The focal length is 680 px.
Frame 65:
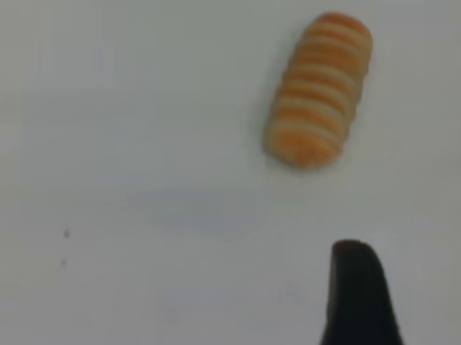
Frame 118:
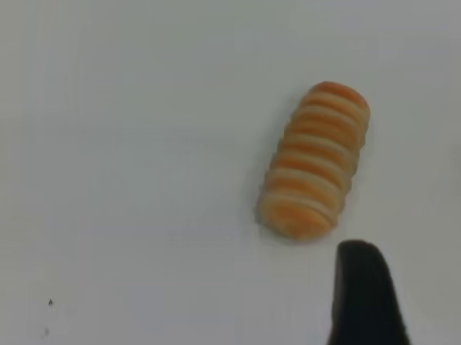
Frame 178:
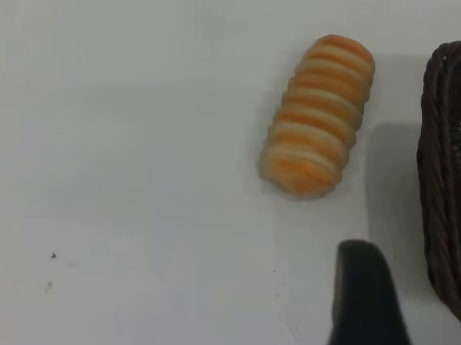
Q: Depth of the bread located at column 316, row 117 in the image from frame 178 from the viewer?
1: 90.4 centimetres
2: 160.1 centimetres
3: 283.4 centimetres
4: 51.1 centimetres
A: 4
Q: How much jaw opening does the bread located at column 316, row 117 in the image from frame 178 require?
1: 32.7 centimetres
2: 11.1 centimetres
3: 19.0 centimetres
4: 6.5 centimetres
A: 4
